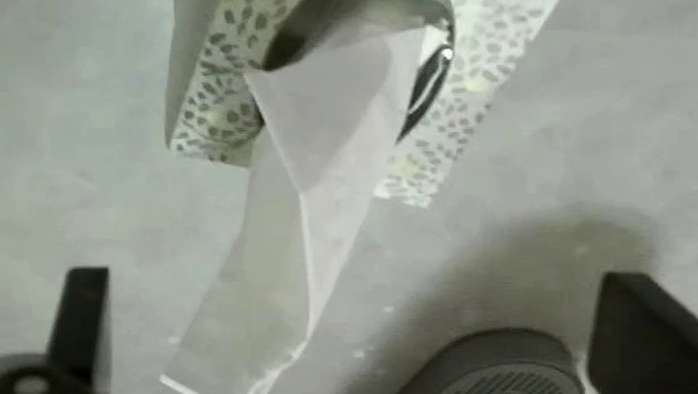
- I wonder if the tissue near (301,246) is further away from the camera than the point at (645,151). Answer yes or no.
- No.
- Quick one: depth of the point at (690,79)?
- 51.8 cm.
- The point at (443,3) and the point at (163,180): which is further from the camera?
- The point at (163,180).
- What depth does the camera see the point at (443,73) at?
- 33.1 cm.
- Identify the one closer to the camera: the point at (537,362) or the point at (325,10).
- The point at (325,10).
